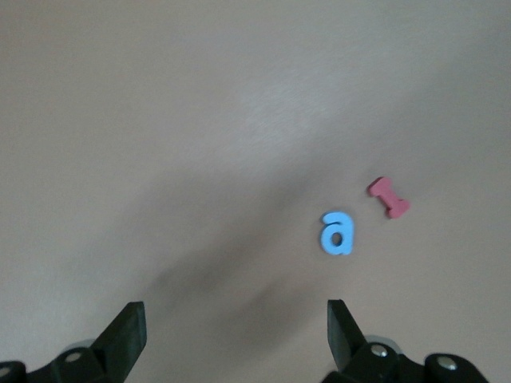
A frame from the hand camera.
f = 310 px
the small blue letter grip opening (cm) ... 2.5
